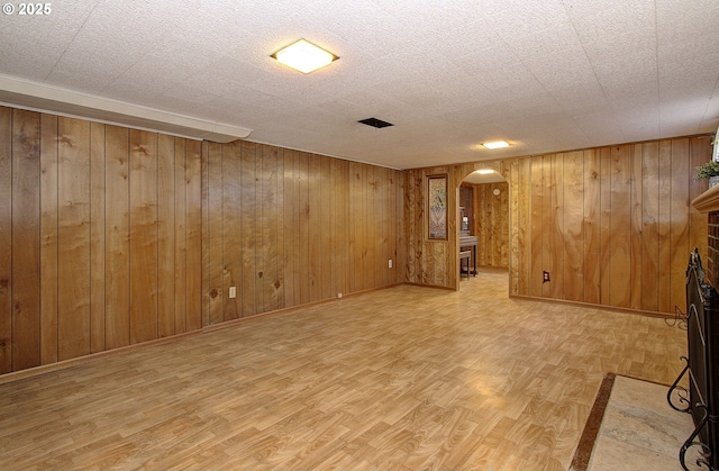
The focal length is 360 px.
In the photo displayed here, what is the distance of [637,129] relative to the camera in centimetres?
414

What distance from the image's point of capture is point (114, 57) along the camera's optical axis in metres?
2.28

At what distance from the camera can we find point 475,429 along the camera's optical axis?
2178mm

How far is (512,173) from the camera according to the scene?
5.90 m

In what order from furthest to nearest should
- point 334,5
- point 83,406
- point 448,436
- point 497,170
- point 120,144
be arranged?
point 497,170 → point 120,144 → point 83,406 → point 448,436 → point 334,5

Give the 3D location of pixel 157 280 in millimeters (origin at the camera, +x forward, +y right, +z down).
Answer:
(3816, -2139, 477)

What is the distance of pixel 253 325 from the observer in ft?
14.7

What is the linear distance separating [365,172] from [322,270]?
6.54 ft

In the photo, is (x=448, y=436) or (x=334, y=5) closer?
(x=334, y=5)

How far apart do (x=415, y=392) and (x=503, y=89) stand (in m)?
2.43

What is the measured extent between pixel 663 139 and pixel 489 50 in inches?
156

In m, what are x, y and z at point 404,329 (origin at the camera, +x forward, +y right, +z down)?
(4.26, 0.54, 1.12)

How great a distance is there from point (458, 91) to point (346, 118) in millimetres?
1197

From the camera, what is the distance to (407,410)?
7.93 ft

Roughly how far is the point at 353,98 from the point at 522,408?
8.75 feet

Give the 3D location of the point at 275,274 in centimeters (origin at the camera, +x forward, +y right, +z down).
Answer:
(498, -116, 54)

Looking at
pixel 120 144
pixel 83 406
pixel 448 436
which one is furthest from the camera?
pixel 120 144

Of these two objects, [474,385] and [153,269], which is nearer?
[474,385]

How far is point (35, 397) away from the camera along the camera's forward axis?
2.65 meters

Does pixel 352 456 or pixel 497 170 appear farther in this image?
pixel 497 170

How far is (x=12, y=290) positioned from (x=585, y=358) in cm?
501

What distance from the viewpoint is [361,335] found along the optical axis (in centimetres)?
405

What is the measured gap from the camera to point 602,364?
3178mm
